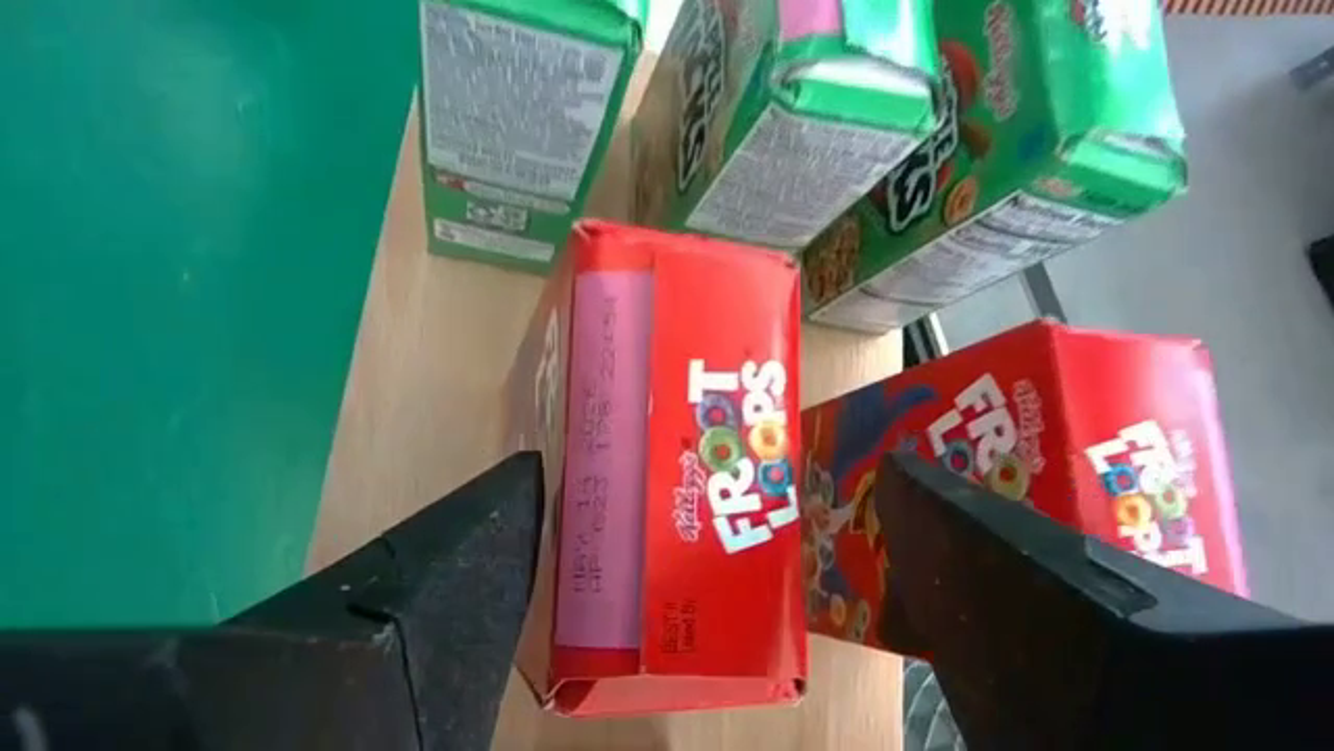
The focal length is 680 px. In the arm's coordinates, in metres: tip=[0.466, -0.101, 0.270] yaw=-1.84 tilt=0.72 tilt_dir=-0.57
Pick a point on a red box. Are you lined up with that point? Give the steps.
Red box: at (651, 389)
Where the gripper would land if it went straight down: (726, 486)
Error right in the image: about -0.015 m
Error up in the image: about 0.012 m
Image right, in the arm's axes = (cos(yaw), sin(yaw)) = (cos(-1.84), sin(-1.84)) = (-0.266, -0.964)
Image up, in the arm's axes = (-sin(yaw), cos(yaw)) = (0.964, -0.266)
Move = error right * image right + error up * image up = -0.015 * (-0.266, -0.964) + 0.012 * (0.964, -0.266) = (0.016, 0.011) m
Goal = tip + move = (0.466, -0.101) + (0.016, 0.011) = (0.482, -0.090) m
Distance to move = sqrt(0.016^2 + 0.011^2) = 0.019 m
Lined up (within 0.02 m)? 0.019 < 0.02, so yes
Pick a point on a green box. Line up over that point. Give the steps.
Green box: at (526, 61)
Where the gripper would land if it went straight down: (726, 486)
Error right in the image: about -0.037 m
Error up in the image: about 0.079 m
Image right, in the arm's axes = (cos(yaw), sin(yaw)) = (cos(-1.84), sin(-1.84)) = (-0.266, -0.964)
Image up, in the arm's axes = (-sin(yaw), cos(yaw)) = (0.964, -0.266)
Move = error right * image right + error up * image up = -0.037 * (-0.266, -0.964) + 0.079 * (0.964, -0.266) = (0.086, 0.015) m
Goal = tip + move = (0.466, -0.101) + (0.086, 0.015) = (0.552, -0.086) m
Distance to move = sqrt(0.086^2 + 0.015^2) = 0.087 m
Lined up to begin with (within 0.02 m)? 0.087 >= 0.02, so no
